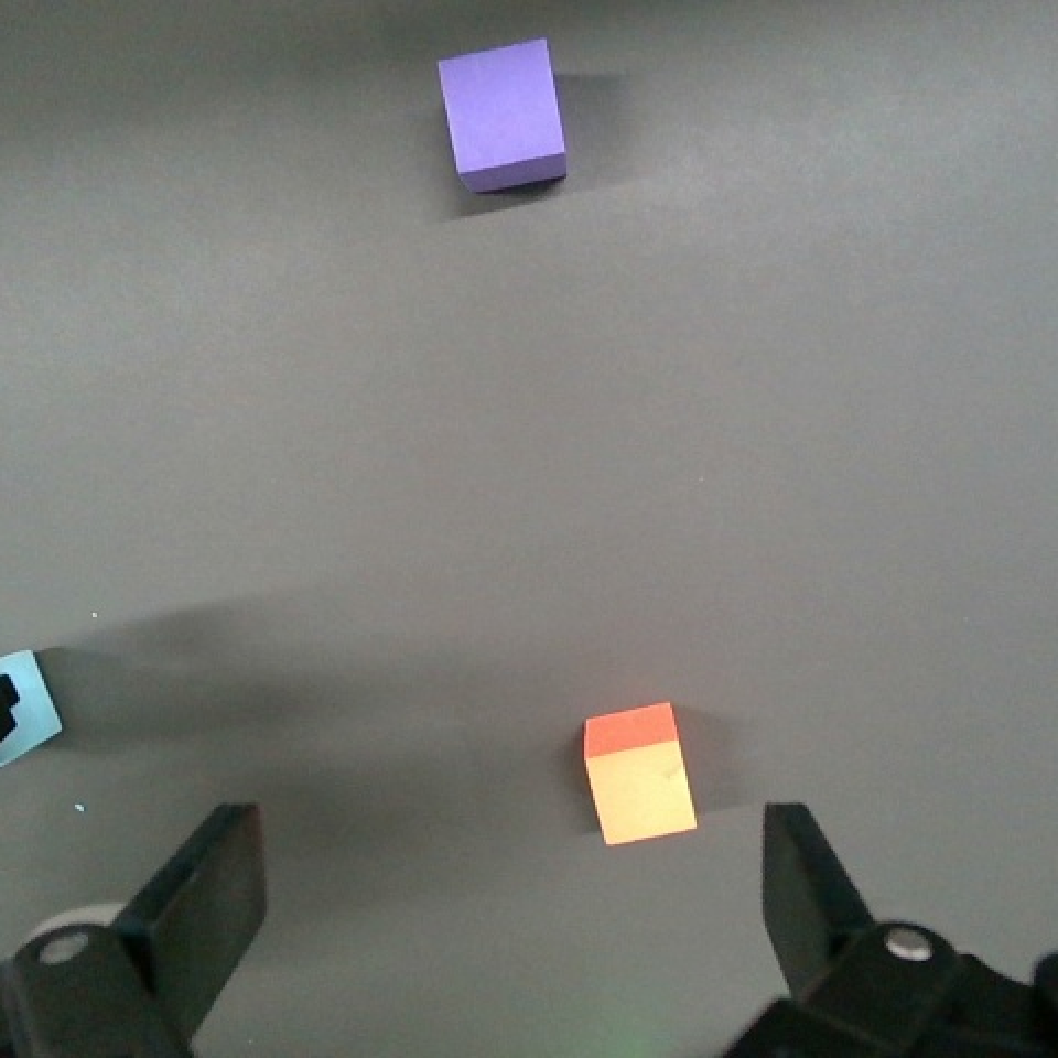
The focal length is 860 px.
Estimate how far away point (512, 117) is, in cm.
47.0
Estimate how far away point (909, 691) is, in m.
0.585
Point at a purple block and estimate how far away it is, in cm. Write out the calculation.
Pixel: (499, 93)
Endpoints: (451, 127), (557, 107)
Size in pixels = sqrt((557 - 451)^2 + (127 - 107)^2) = 108 px
Real size ≈ 6.0 cm
Depth = focal length * real size / size in pixels = 860 * 6.0 / 108 = 47.8 cm
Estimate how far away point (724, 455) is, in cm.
55.8
